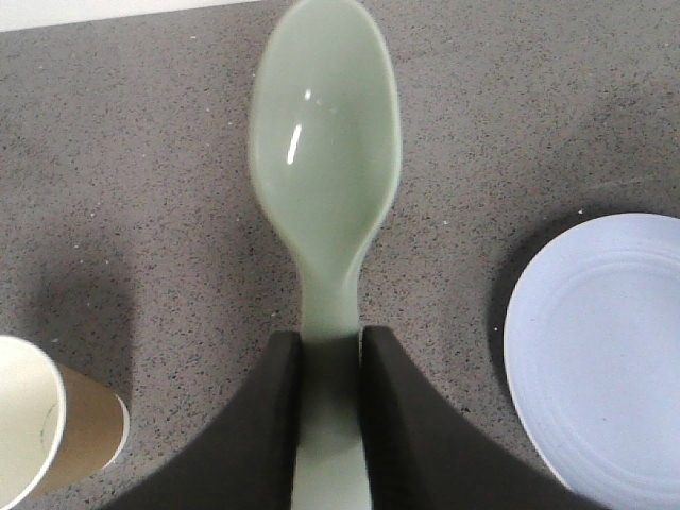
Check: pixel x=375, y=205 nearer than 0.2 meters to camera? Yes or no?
Yes
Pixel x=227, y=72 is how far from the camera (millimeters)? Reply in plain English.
Relative to the camera, pixel x=227, y=72 sits at a depth of 489 millimeters.
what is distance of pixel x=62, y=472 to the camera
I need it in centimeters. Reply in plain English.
The estimated depth of pixel x=62, y=472 from the camera is 27.2 centimeters.
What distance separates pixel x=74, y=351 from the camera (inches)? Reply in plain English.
Looking through the camera, pixel x=74, y=351 is about 15.6 inches away.
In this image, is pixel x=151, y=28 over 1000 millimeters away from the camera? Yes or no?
No
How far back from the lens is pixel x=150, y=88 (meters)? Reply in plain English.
Along the camera's viewing axis, pixel x=150, y=88 is 0.484 meters out.
